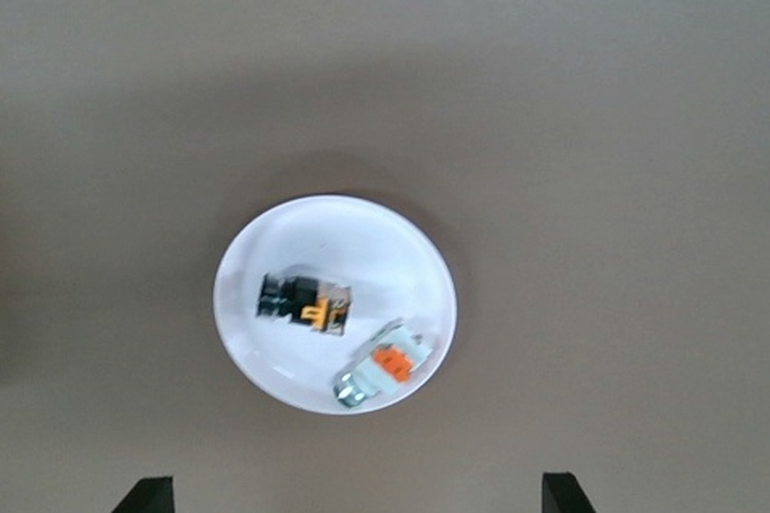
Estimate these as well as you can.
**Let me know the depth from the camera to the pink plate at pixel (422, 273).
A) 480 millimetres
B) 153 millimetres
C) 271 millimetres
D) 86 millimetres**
A

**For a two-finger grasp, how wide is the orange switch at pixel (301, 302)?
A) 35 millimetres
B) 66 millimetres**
A

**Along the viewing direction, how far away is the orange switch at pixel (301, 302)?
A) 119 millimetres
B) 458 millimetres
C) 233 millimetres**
B

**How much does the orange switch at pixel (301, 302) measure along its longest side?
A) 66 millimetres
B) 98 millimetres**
A

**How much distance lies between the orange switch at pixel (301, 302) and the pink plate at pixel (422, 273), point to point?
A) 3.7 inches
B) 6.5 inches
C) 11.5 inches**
A

